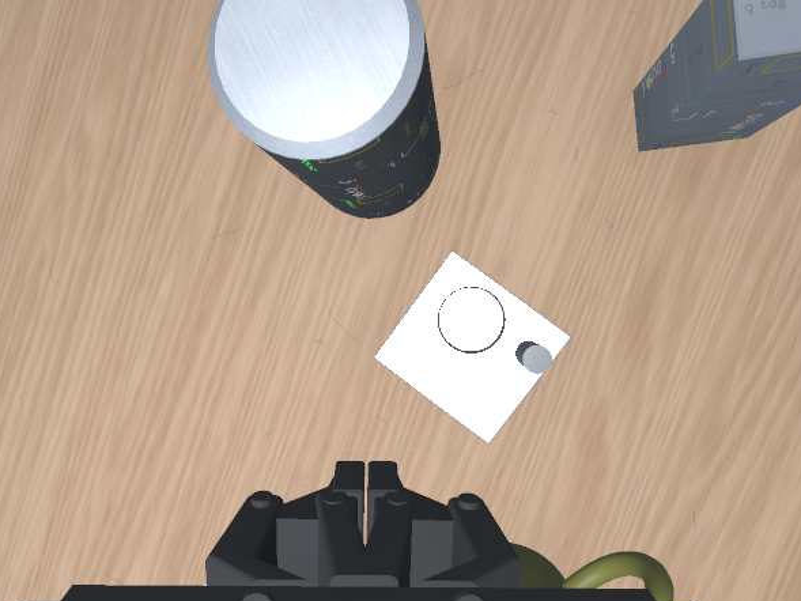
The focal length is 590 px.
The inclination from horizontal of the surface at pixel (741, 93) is 90 deg.
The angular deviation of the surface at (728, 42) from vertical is 0 deg.
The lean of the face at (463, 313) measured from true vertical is 90 deg.
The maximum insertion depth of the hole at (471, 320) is 0.018 meters.
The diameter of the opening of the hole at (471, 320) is 0.030 meters.
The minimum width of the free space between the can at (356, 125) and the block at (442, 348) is 0.031 meters.
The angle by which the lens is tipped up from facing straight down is 6 deg.
